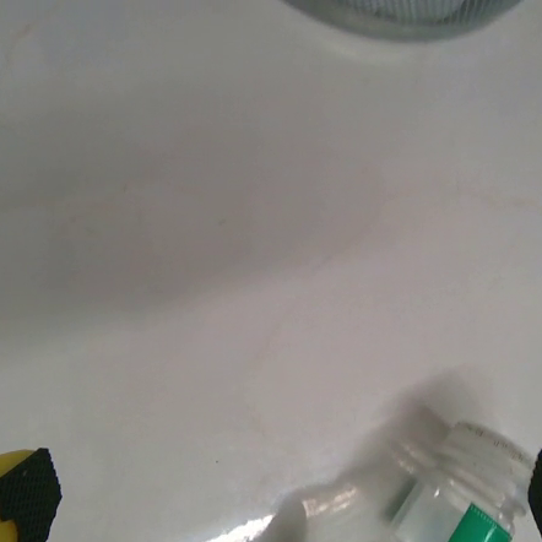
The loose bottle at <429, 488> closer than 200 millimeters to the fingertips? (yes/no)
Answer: yes
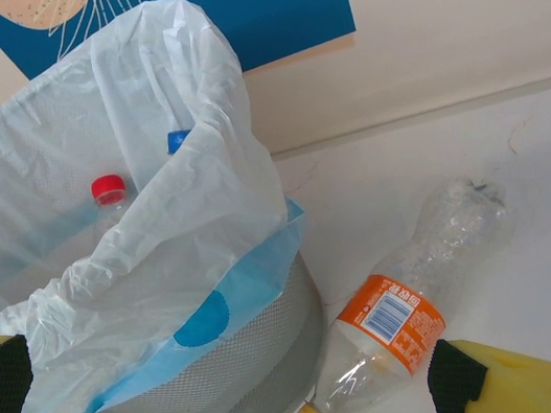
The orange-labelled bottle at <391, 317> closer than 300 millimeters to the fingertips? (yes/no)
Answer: yes
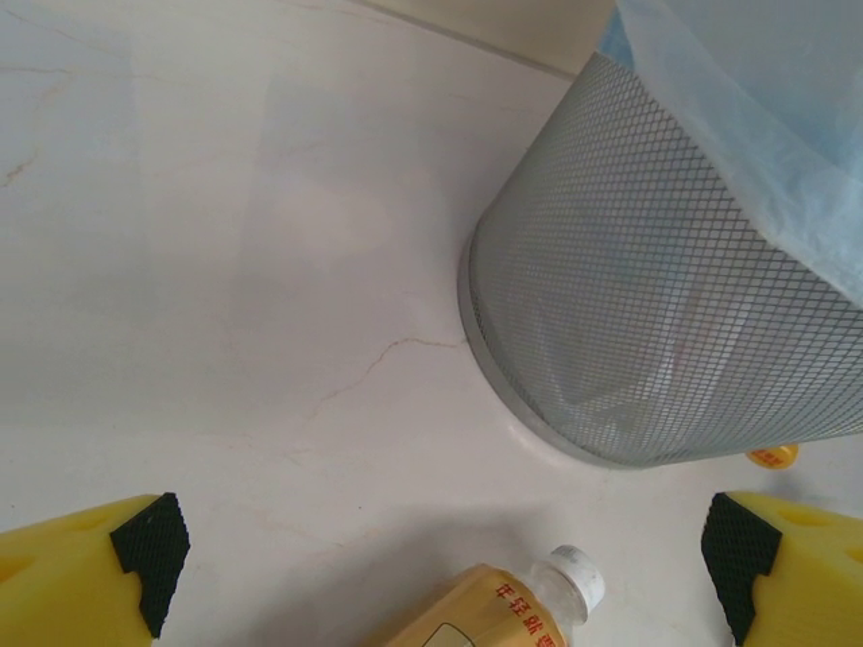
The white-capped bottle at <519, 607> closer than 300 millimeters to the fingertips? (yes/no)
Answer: yes
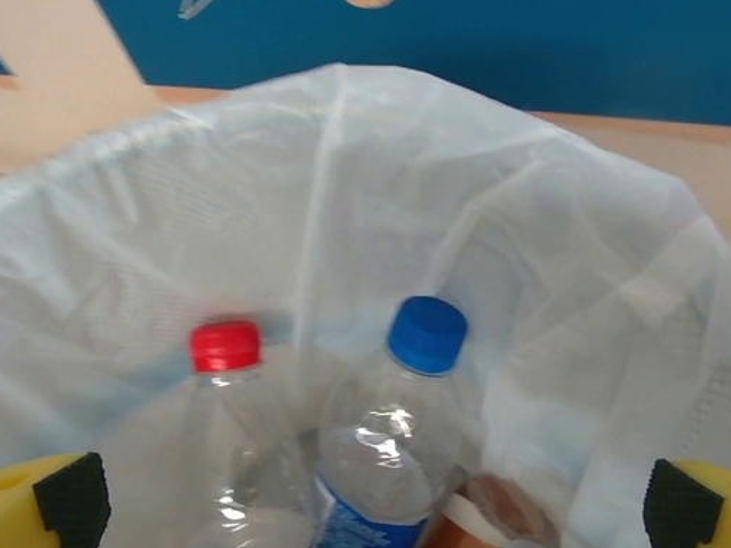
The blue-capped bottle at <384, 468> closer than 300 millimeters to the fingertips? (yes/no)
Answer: yes
